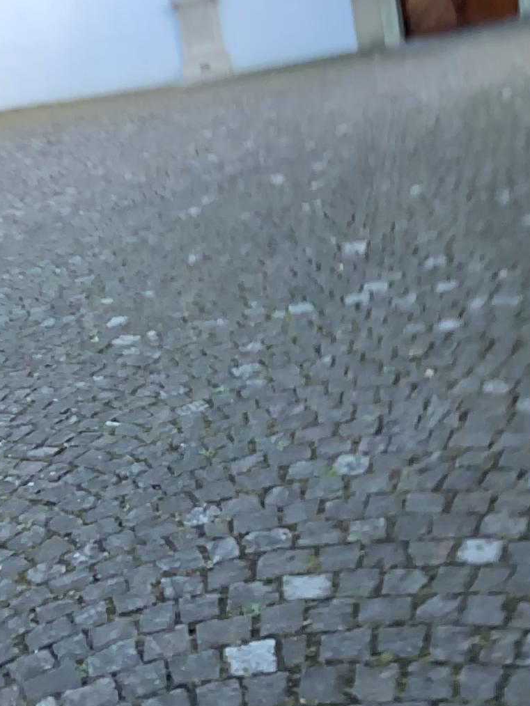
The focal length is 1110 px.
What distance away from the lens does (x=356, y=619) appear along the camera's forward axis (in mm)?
2174

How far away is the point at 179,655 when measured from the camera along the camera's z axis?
2204 mm

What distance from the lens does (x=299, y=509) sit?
8.75ft

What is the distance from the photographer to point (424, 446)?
2817mm

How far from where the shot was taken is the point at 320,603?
2.26 m

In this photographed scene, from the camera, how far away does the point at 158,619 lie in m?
2.36

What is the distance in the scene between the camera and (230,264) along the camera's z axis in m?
4.95

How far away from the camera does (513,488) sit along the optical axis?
2517 millimetres

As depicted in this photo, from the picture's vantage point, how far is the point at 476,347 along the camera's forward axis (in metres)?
3.38
